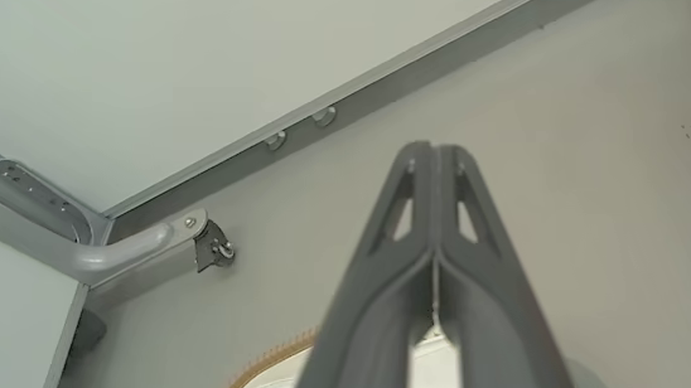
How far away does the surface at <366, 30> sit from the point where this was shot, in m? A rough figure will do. Its depth is about 0.76 m.
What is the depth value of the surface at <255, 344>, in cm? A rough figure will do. The depth is 77 cm.
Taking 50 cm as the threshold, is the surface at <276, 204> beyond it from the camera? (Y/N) Y
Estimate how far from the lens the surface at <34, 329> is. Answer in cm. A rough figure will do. Looks like 84 cm.
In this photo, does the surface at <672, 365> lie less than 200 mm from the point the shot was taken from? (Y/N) N
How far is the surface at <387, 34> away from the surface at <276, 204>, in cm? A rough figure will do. That's roughly 29 cm.
